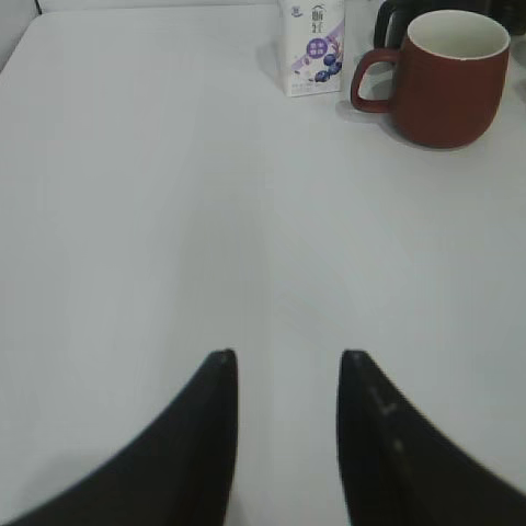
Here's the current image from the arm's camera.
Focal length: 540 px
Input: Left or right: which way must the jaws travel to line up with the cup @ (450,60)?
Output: right
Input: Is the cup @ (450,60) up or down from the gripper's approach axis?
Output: up
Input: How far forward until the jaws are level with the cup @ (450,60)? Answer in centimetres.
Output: 31.2 centimetres
